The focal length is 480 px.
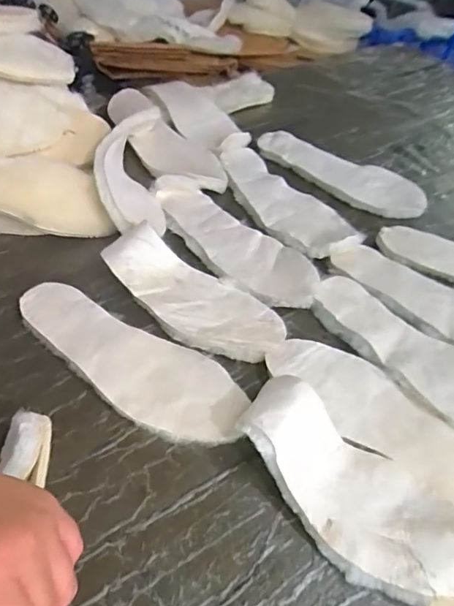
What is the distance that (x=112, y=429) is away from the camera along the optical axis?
0.444 meters

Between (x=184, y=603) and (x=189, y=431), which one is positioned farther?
(x=189, y=431)

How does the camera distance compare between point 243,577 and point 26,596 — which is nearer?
point 26,596

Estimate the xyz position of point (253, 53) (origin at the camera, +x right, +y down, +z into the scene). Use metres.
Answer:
(0.059, -0.561, 1.088)

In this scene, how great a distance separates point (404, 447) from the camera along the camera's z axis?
0.433m

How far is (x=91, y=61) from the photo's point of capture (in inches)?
33.20

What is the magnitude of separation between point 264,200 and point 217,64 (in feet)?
1.383

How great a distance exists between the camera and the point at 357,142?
0.838 meters

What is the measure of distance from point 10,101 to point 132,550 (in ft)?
1.744

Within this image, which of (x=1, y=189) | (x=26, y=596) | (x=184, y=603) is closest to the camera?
(x=26, y=596)

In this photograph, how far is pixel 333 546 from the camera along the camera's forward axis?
1.226 ft

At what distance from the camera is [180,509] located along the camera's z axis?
399mm

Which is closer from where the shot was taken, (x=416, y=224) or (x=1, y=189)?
(x=1, y=189)

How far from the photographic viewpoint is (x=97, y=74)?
0.866m

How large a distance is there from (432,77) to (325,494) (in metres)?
0.935

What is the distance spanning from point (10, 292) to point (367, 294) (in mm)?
410

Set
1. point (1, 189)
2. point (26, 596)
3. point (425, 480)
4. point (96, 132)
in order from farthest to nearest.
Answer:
point (96, 132), point (1, 189), point (425, 480), point (26, 596)

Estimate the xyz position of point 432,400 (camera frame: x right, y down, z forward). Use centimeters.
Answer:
(19.8, 9.4, 46.1)

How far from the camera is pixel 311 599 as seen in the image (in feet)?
1.179

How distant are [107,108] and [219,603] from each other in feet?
2.487

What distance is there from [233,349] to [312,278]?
135mm

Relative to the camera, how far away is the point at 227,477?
0.419 m

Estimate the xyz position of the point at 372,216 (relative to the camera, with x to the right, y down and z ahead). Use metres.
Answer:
(0.209, -0.124, 0.690)
